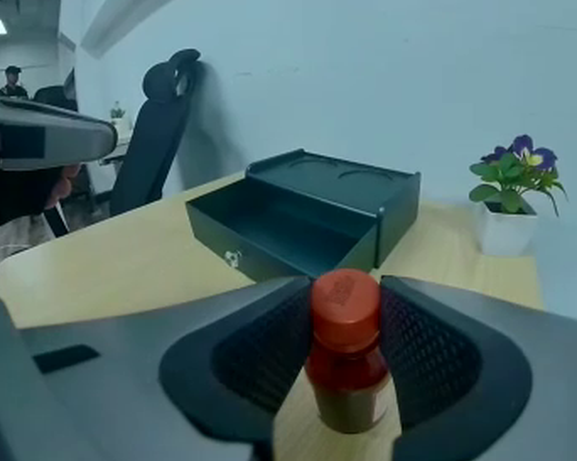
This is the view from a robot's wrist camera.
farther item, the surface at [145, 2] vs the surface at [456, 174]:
The surface at [145, 2].
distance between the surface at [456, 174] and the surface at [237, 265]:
388 mm.
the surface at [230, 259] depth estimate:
301 mm.
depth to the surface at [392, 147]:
447 mm.
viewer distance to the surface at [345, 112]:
481 mm.
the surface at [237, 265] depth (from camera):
308 mm.
